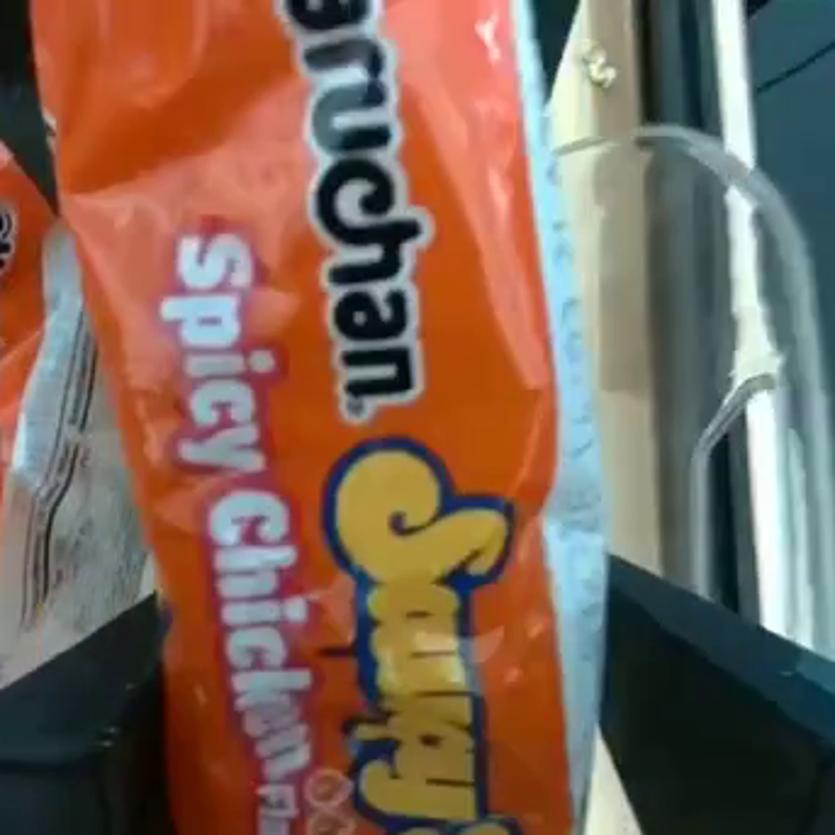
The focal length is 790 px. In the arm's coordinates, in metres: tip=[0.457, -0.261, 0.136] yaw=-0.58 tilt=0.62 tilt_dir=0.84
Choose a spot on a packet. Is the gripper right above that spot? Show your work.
Packet: at (349, 439)
Where the gripper would land: (417, 576)
Gap right in the picture ≈ -0.015 m
Gap up in the picture ≈ 0.007 m
Picture right, in the arm's axes = (cos(yaw), sin(yaw)) = (cos(-0.58), sin(-0.58)) = (0.836, -0.548)
Picture up, in the arm's axes = (-sin(yaw), cos(yaw)) = (0.548, 0.836)
Move = gap right * picture right + gap up * picture up = -0.015 * (0.836, -0.548) + 0.007 * (0.548, 0.836) = (-0.009, 0.014) m
Goal = tip + move = (0.457, -0.261) + (-0.009, 0.014) = (0.448, -0.247) m
Distance to move = sqrt((-0.009)^2 + 0.014^2) = 0.017 m
Lined up (within 0.02 m)? 0.017 < 0.02, so yes
